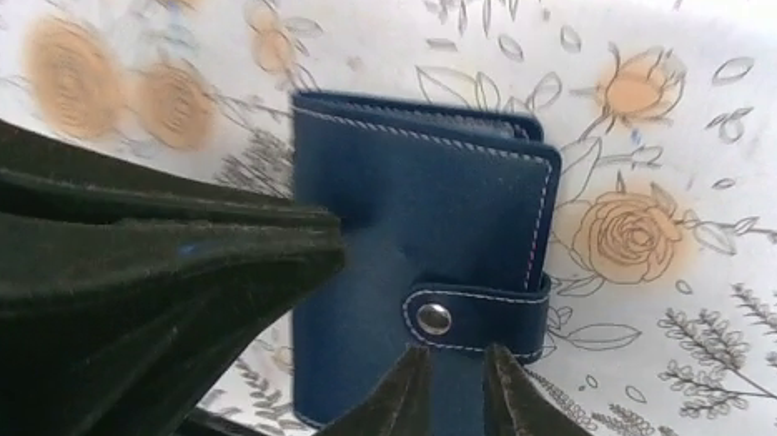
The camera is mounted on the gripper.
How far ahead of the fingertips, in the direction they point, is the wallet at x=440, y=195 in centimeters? ~4.6 centimetres.
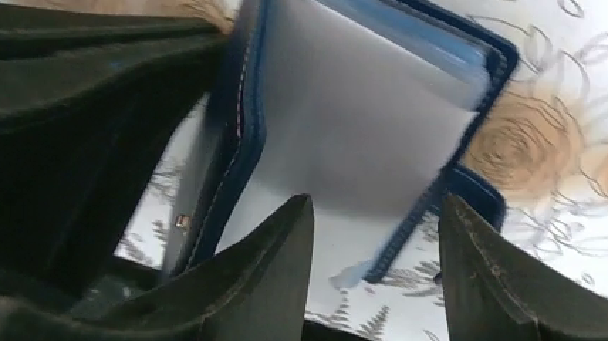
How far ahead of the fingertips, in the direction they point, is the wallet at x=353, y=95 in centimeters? ~2.6 centimetres.
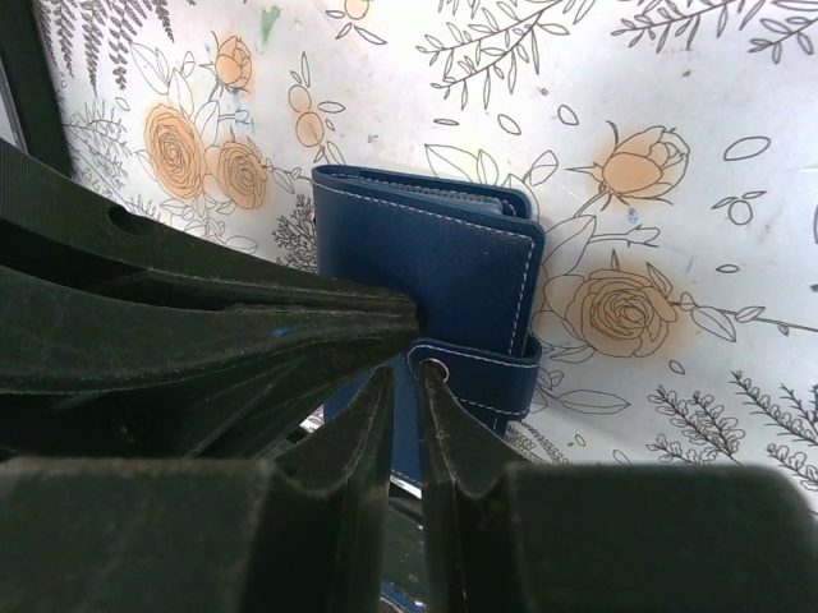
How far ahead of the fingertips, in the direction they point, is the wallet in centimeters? ~2.0 centimetres.
